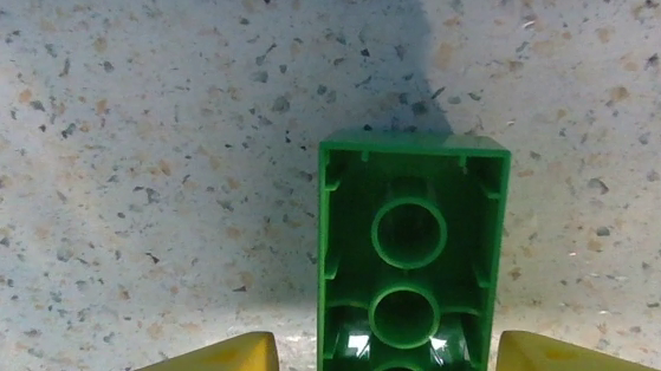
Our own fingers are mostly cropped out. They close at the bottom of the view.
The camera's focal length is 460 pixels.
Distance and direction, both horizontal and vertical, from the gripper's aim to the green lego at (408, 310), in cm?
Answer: right by 0.4 centimetres, then up by 1.1 centimetres
